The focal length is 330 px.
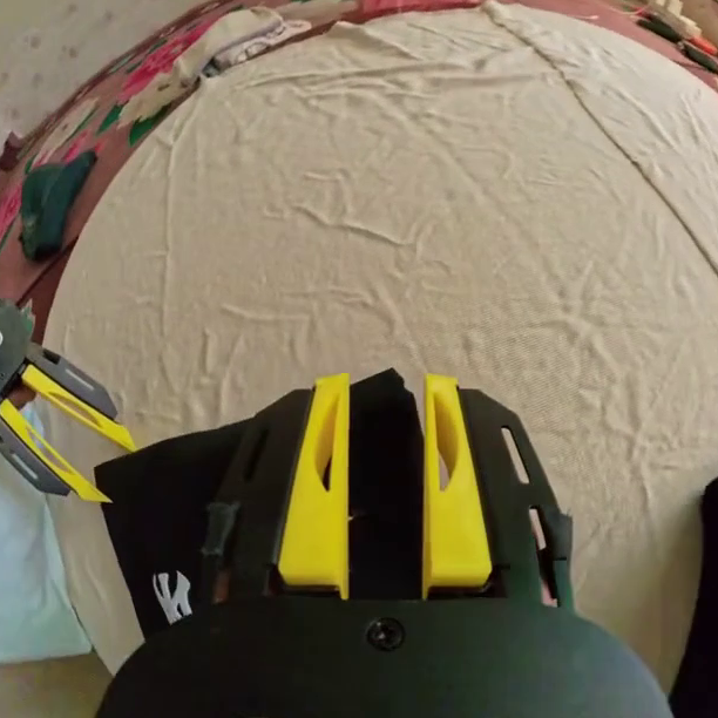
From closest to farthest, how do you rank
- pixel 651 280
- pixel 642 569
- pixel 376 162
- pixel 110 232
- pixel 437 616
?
pixel 437 616 < pixel 642 569 < pixel 651 280 < pixel 376 162 < pixel 110 232

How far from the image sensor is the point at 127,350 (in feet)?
0.91

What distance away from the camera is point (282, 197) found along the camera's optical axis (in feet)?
0.91

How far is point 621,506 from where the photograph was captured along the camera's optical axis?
16.2 centimetres

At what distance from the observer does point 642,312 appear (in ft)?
0.62

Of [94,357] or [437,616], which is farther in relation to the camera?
[94,357]

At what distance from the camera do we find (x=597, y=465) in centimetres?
17.4

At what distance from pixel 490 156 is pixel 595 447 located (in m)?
0.25

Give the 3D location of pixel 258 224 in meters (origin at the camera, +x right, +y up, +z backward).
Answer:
(-0.090, 0.120, -0.275)

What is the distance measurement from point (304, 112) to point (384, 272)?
0.784 feet

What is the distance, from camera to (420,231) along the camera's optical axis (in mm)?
241

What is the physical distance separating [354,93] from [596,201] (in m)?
0.28

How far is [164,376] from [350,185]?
0.745ft

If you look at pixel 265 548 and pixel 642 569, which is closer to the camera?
pixel 265 548

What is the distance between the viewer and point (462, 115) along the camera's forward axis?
26.8 cm

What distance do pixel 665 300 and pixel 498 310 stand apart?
14.8 cm

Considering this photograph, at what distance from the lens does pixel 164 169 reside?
341mm

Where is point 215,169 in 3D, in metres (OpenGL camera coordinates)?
(-0.159, 0.209, -0.313)

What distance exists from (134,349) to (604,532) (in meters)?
0.41

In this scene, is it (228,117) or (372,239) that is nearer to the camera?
(372,239)

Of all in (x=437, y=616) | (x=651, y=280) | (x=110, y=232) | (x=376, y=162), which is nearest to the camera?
(x=437, y=616)

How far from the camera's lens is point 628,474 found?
16.6cm

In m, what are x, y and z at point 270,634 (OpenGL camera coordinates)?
(-0.016, -0.045, -0.041)
